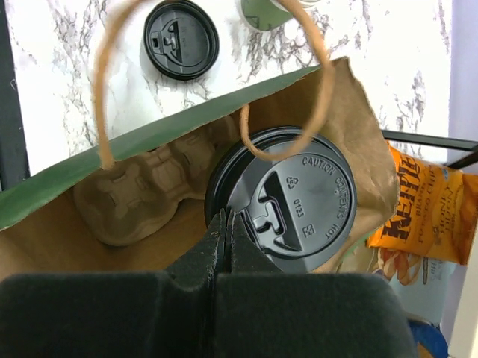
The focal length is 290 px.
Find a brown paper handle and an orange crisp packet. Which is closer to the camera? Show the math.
Brown paper handle: pixel (118, 19), depth: about 35.9 cm
Orange crisp packet: pixel (432, 225), depth: about 48.6 cm
Comparison: 35.9 < 48.6
Closer to the camera: brown paper handle
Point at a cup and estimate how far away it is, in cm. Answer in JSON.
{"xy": [264, 15], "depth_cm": 36.3}
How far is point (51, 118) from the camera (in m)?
0.348
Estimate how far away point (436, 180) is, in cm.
48.7
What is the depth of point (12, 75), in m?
0.331
